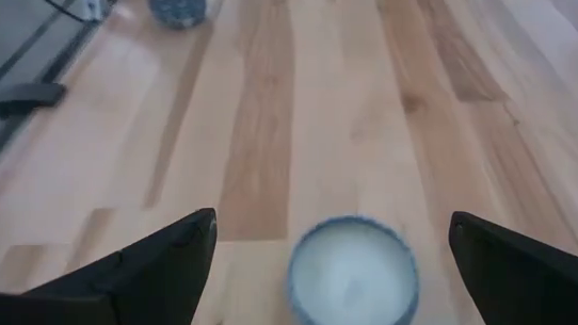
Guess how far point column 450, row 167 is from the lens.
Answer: The camera sees point column 450, row 167 at a depth of 9.0 in.
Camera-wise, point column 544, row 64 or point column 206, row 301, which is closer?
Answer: Between point column 544, row 64 and point column 206, row 301, the one more in the foreground is point column 206, row 301.
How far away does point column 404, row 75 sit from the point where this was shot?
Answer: From the lens, point column 404, row 75 is about 11.6 in away.
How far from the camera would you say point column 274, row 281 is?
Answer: Point column 274, row 281 sits 7.5 in from the camera.
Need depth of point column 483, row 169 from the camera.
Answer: Relative to the camera, point column 483, row 169 sits at a depth of 8.8 in.
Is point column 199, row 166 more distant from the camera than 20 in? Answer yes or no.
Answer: no
